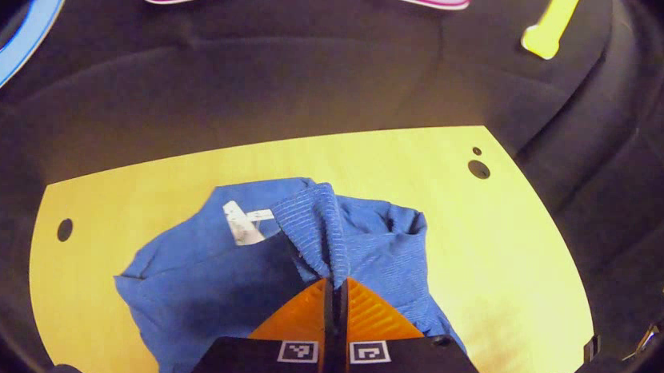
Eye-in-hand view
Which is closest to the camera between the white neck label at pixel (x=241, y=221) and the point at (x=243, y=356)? The nearer one is the point at (x=243, y=356).
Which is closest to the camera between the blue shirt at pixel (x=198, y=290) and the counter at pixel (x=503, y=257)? The nearer one is the blue shirt.
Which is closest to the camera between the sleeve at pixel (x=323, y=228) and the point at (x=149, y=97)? The nearer one is the sleeve at pixel (x=323, y=228).
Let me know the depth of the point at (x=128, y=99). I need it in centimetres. Somewhere near 23.2 cm.
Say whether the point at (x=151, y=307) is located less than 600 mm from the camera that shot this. yes
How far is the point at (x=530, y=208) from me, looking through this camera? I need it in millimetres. 437 mm from the camera.
